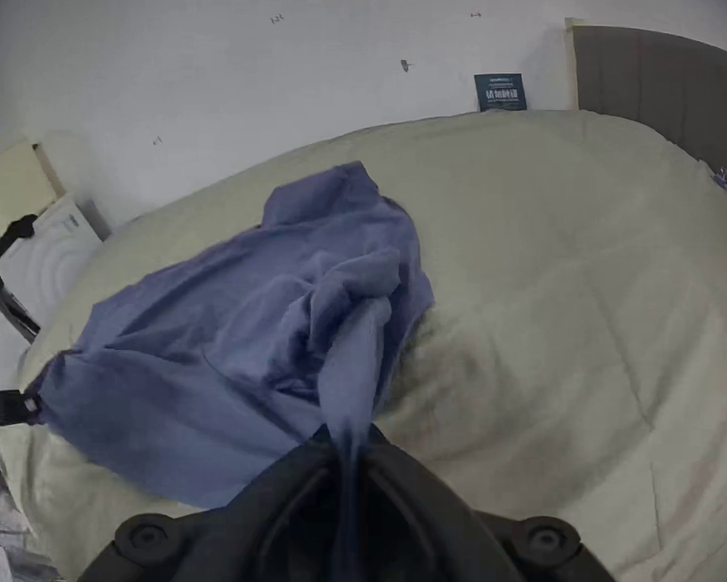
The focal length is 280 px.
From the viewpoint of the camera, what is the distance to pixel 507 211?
0.30m

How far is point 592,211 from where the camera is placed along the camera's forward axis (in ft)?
0.84

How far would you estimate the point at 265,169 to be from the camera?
75.6cm

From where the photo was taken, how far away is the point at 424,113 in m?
0.81

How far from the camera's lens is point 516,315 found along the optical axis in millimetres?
202

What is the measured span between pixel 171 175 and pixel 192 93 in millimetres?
371

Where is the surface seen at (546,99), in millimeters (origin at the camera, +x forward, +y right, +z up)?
(712, 653, 683)

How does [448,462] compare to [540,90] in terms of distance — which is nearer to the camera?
[448,462]

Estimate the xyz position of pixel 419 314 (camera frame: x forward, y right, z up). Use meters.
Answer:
(0.223, 0.045, -0.018)

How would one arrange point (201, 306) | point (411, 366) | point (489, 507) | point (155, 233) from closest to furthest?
point (489, 507)
point (411, 366)
point (201, 306)
point (155, 233)

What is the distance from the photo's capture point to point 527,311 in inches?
7.92

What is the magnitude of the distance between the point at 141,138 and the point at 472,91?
1.28 metres

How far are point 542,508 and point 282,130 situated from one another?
1.08 m

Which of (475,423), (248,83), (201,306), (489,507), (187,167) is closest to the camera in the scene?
(489,507)

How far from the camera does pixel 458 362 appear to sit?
0.19m

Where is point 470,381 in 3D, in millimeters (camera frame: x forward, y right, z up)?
(177, 74, -61)

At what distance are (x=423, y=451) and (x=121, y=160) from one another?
4.949ft

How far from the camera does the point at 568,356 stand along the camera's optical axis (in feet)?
0.54

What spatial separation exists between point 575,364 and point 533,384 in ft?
0.12

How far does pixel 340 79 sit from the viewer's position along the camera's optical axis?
0.74 m

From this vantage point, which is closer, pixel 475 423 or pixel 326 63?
pixel 475 423

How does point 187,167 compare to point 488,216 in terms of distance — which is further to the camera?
point 187,167

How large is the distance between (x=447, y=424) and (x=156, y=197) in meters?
1.40
